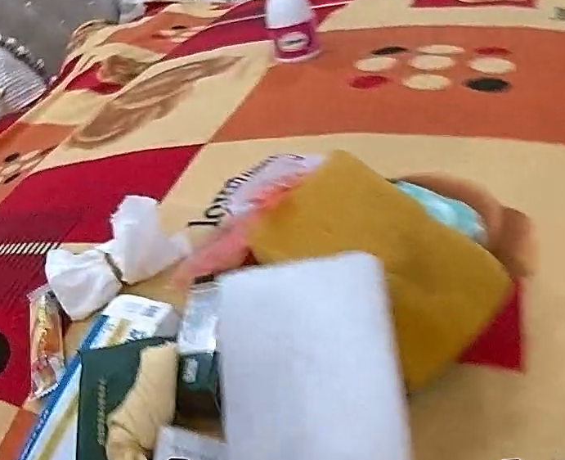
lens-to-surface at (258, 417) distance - 14 centimeters.
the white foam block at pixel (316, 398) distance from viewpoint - 14 centimeters.
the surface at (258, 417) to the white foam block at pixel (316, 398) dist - 2 centimeters.
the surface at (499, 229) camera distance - 26 centimeters.
